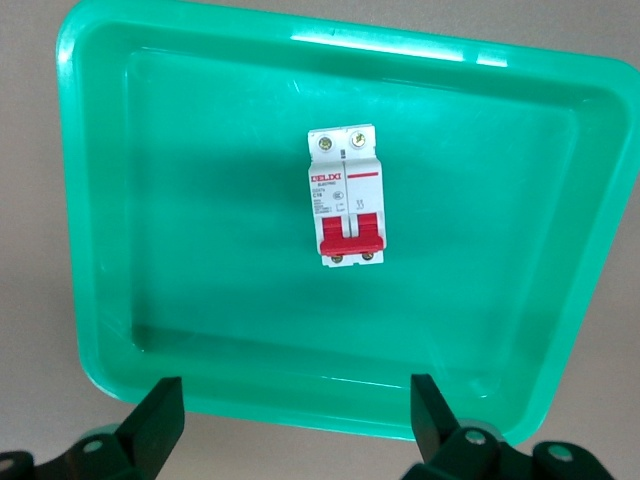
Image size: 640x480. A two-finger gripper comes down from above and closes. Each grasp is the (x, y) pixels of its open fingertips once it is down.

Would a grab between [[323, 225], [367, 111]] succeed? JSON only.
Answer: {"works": false, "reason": "finger_hits_object"}

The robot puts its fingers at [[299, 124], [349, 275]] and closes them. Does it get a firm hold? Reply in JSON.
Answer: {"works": true}

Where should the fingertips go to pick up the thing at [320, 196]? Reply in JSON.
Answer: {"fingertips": [[295, 204], [400, 195]]}

